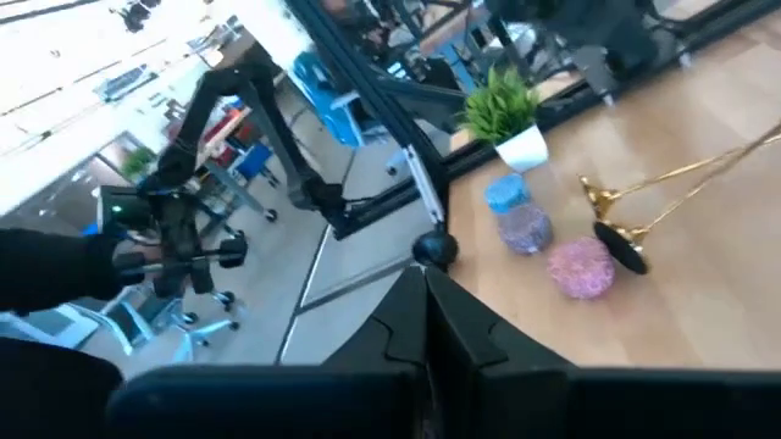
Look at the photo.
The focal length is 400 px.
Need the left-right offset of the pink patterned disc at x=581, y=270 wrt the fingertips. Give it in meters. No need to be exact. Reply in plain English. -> I'd say 0.18 metres right.
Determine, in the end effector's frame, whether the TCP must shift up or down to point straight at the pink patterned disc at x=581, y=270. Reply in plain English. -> Move the gripper down.
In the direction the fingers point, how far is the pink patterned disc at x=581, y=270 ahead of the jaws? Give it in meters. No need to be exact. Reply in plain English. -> 0.25 metres or so.
